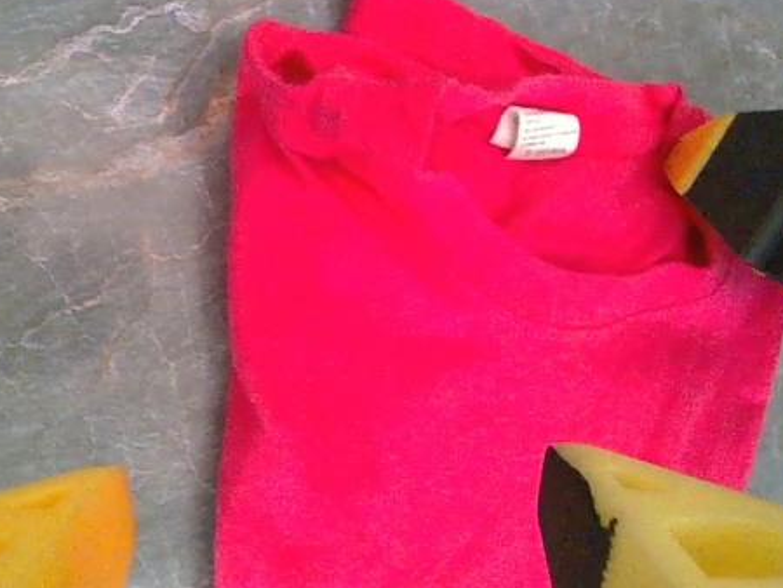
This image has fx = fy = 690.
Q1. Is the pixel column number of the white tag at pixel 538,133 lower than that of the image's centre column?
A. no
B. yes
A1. A

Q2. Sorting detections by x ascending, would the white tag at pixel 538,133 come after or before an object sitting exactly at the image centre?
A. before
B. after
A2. B

